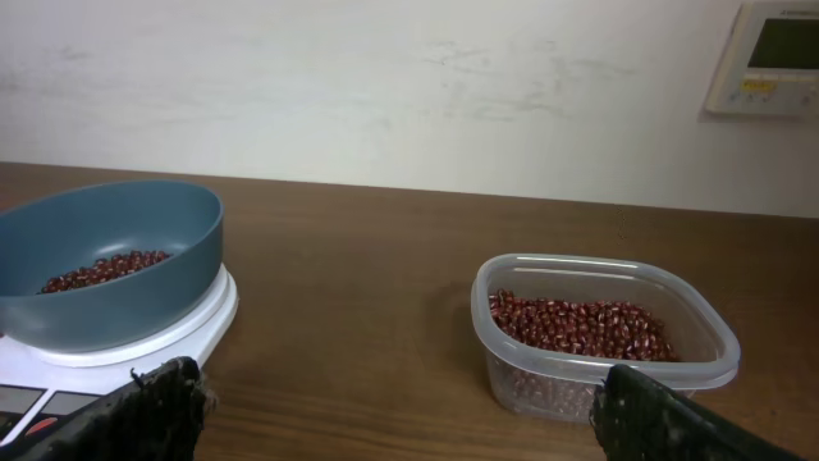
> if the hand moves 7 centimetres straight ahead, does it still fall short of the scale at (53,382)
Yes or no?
Yes.
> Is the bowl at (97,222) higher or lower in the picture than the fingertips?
In the picture, the bowl at (97,222) appears higher than the fingertips.
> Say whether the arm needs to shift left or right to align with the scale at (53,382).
That's left.
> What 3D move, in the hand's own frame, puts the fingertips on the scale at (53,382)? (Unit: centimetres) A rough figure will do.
It's 24 centimetres left, 14 centimetres down and 13 centimetres forward.
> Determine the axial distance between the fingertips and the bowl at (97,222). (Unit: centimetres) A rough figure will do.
About 26 centimetres, forward only.
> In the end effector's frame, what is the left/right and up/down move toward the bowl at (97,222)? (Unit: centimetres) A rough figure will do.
The in-plane displacement from the gripper axis to the bowl at (97,222) amounts to 27 centimetres left and 7 centimetres down.
